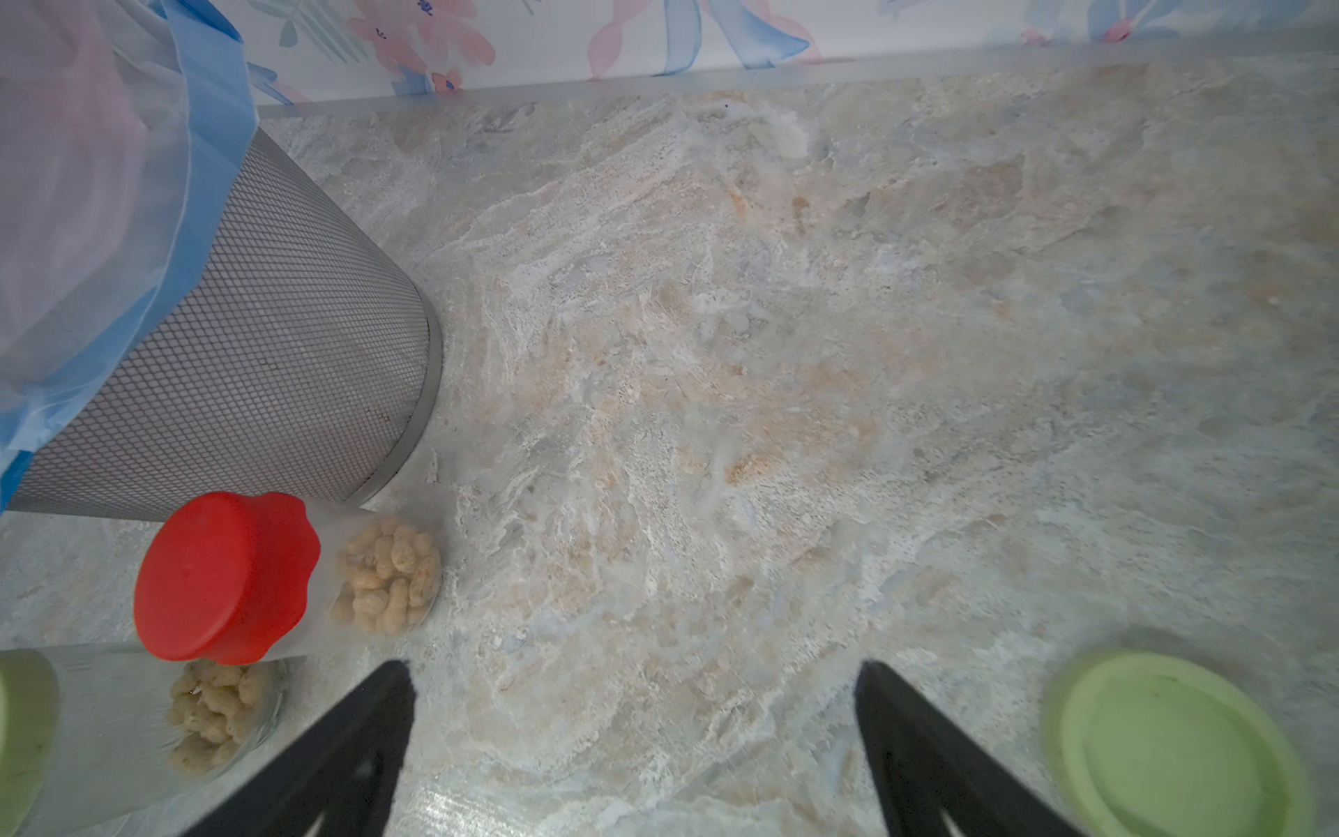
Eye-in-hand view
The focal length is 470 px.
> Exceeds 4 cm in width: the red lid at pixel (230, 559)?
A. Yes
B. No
A. Yes
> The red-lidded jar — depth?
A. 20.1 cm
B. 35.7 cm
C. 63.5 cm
A. 20.1 cm
